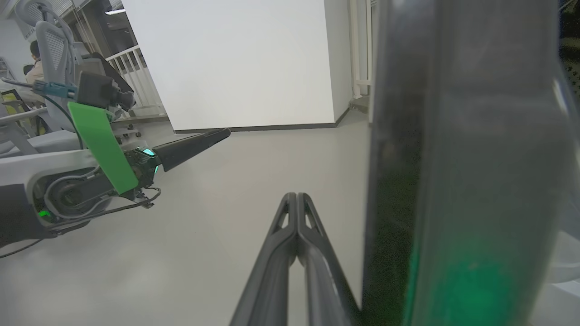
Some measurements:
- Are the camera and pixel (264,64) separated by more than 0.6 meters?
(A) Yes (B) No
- A
